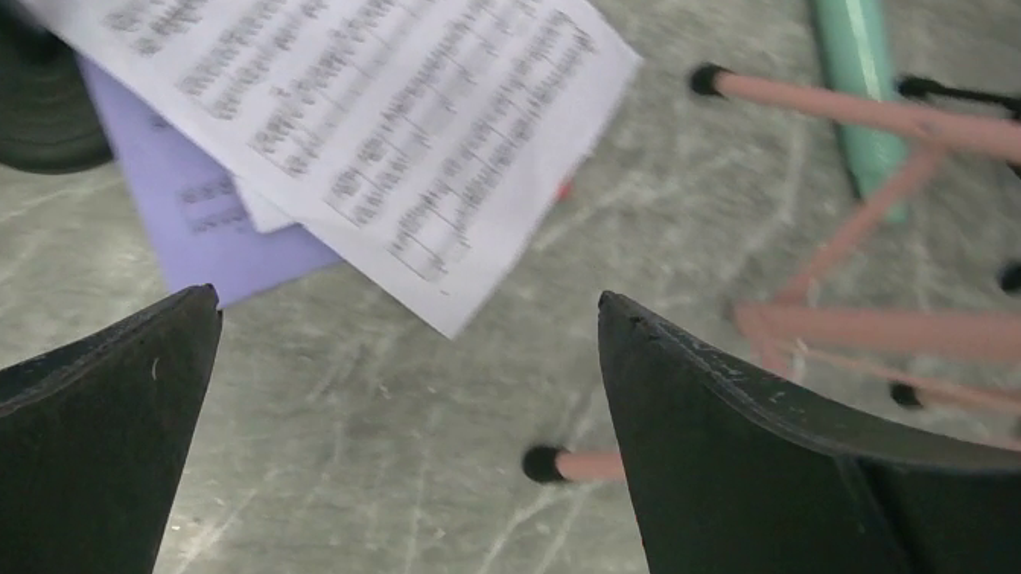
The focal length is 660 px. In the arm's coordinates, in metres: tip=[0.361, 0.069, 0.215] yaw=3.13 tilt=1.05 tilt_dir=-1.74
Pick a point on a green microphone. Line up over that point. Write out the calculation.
Green microphone: at (846, 9)
Going straight down, the gripper lands at: (319, 311)
Gap right in the picture ≈ 0.321 m
Gap up in the picture ≈ 0.193 m
Picture right, in the arm's axes = (cos(yaw), sin(yaw)) = (cos(3.13), sin(3.13)) = (-1.000, 0.012)
Picture up, in the arm's axes = (-sin(yaw), cos(yaw)) = (-0.012, -1.000)
Move = gap right × picture right + gap up × picture up = 0.321 × (-1.000, 0.012) + 0.193 × (-0.012, -1.000) = (-0.323, -0.189) m
Goal = tip + move = (0.361, 0.069) + (-0.323, -0.189) = (0.038, -0.120) m
Length of the move = √((-0.323)² + (-0.189)²) = 0.374 m
Lined up before the move (within 0.02 m)? 0.374 ≥ 0.02, so no
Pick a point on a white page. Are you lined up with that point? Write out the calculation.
White page: at (321, 55)
Going straight down, the gripper lands at: (319, 311)
Gap right in the picture ≈ -0.005 m
Gap up in the picture ≈ 0.133 m
Picture right, in the arm's axes = (cos(yaw), sin(yaw)) = (cos(3.13), sin(3.13)) = (-1.000, 0.012)
Picture up, in the arm's axes = (-sin(yaw), cos(yaw)) = (-0.012, -1.000)
Move = gap right × picture right + gap up × picture up = -0.005 × (-1.000, 0.012) + 0.133 × (-0.012, -1.000) = (0.003, -0.133) m
Goal = tip + move = (0.361, 0.069) + (0.003, -0.133) = (0.364, -0.064) m
Length of the move = √(0.003² + (-0.133)²) = 0.133 m
Lined up (within 0.02 m)? 0.133 ≥ 0.02, so no
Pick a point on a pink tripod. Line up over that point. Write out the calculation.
Pink tripod: at (884, 116)
Going straight down, the gripper lands at: (319, 311)
Gap right in the picture ≈ 0.231 m
Gap up in the picture ≈ 0.087 m
Picture right, in the arm's axes = (cos(yaw), sin(yaw)) = (cos(3.13), sin(3.13)) = (-1.000, 0.012)
Picture up, in the arm's axes = (-sin(yaw), cos(yaw)) = (-0.012, -1.000)
Move = gap right × picture right + gap up × picture up = 0.231 × (-1.000, 0.012) + 0.087 × (-0.012, -1.000) = (-0.232, -0.084) m
Goal = tip + move = (0.361, 0.069) + (-0.232, -0.084) = (0.129, -0.015) m
Length of the move = √((-0.232)² + (-0.084)²) = 0.247 m
Lined up before the move (within 0.02 m)? 0.247 ≥ 0.02, so no
